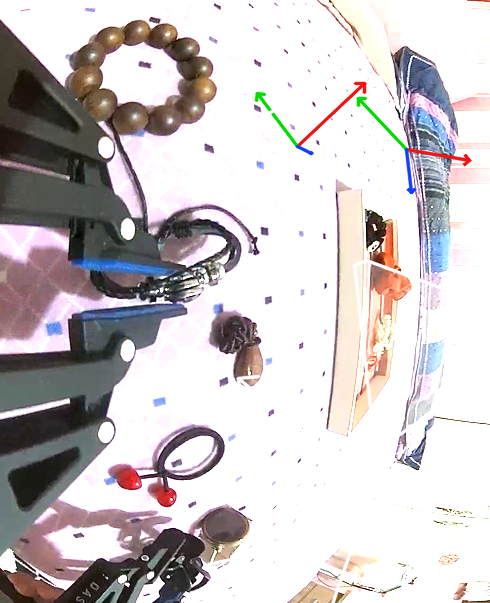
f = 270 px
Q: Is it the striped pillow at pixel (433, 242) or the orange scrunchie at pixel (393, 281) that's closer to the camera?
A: the orange scrunchie
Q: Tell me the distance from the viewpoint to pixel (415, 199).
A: approx. 87.9 cm
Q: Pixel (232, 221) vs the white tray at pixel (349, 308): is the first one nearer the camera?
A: yes
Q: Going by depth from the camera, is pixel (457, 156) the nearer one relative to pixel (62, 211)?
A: no
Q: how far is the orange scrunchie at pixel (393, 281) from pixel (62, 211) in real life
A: approx. 44.7 cm
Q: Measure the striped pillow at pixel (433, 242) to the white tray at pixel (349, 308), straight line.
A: approx. 94.8 cm
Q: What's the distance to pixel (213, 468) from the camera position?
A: approx. 18.7 cm
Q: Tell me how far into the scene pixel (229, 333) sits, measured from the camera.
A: approx. 16.9 cm
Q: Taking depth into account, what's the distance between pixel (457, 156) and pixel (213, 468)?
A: approx. 200.5 cm
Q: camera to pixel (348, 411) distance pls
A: approx. 32.2 cm
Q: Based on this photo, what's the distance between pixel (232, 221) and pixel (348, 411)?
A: approx. 29.0 cm
